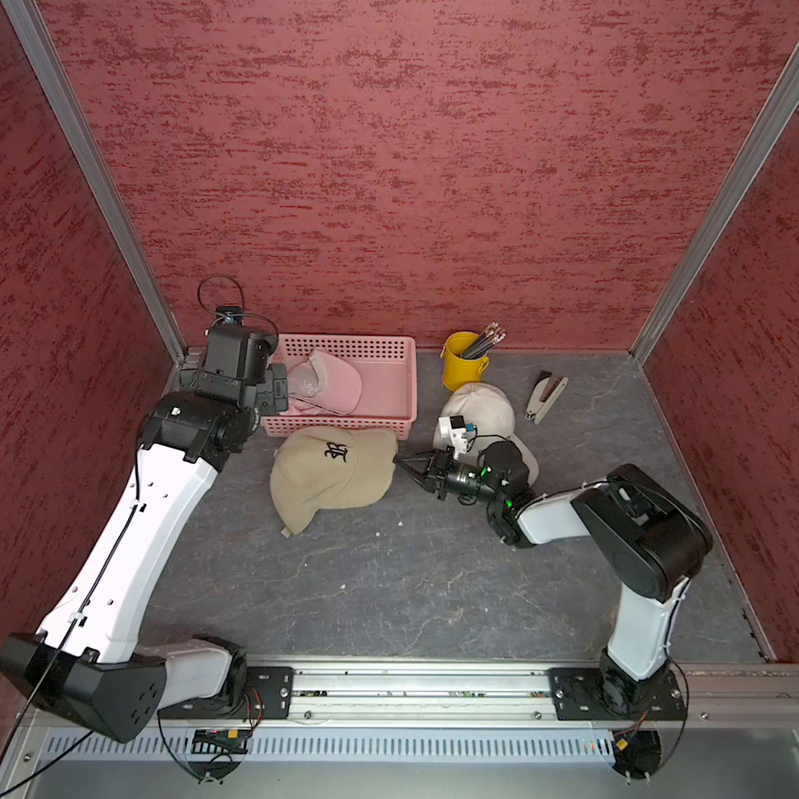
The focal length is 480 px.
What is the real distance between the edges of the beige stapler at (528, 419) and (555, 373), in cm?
14.2
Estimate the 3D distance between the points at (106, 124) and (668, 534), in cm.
106.9
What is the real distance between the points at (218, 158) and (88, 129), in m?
0.221
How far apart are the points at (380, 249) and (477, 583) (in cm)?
70.0
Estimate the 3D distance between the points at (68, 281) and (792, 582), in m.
1.336
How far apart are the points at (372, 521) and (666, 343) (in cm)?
83.1
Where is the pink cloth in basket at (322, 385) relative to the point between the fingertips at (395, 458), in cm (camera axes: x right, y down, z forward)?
-16.7, -13.7, 27.1
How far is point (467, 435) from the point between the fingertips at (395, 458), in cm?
13.6
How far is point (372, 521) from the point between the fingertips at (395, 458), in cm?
15.9
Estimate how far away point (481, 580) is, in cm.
87.5
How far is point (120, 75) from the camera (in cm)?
79.0
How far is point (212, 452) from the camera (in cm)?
47.1
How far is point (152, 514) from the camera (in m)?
0.430
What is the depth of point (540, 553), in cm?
90.7
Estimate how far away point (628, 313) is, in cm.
118.3
